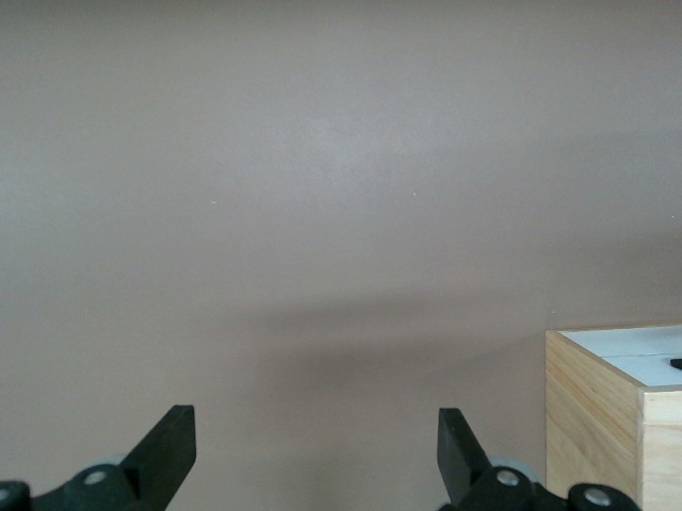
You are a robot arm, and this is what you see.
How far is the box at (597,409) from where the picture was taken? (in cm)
45.8 cm, roughly.
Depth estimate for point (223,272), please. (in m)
About 0.583 m from the camera.
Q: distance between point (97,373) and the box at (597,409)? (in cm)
About 66.6 cm apart.
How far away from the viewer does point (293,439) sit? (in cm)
That's 61.2 cm.
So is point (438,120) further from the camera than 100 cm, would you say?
Nope.
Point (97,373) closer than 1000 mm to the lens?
Yep.
